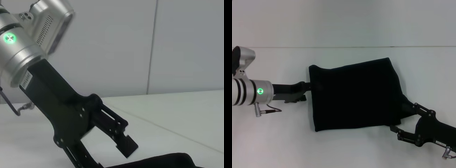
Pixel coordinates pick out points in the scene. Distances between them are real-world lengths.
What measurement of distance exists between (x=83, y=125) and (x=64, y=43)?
48.3 centimetres

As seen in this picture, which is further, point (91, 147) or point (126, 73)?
point (126, 73)

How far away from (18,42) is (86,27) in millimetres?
463

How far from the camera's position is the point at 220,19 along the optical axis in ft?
3.651

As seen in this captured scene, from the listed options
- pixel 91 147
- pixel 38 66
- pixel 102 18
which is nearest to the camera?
pixel 38 66

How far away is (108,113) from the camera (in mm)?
434

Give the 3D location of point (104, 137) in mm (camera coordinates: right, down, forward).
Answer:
(-12, 88, 615)

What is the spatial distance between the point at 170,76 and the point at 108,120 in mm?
664

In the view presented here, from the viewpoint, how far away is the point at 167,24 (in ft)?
3.351

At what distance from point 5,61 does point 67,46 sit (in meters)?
0.448

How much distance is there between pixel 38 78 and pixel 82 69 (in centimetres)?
48.3

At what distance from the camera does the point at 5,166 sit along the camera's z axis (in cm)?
47.9

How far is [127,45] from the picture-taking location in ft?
3.203

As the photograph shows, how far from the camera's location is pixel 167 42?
3.401ft

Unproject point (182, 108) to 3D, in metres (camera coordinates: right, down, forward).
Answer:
(0.165, 0.058, 0.878)

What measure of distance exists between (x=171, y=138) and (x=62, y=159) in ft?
0.698

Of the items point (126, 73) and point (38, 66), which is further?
point (126, 73)

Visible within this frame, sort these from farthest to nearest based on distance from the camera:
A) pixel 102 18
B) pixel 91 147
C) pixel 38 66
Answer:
pixel 102 18 > pixel 91 147 > pixel 38 66

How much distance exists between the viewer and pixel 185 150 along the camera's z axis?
0.578 metres

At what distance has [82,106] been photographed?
0.432 meters

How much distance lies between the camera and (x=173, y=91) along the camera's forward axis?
108.6 centimetres

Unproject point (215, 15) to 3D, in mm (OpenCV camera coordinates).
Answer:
(297, -196, 1099)
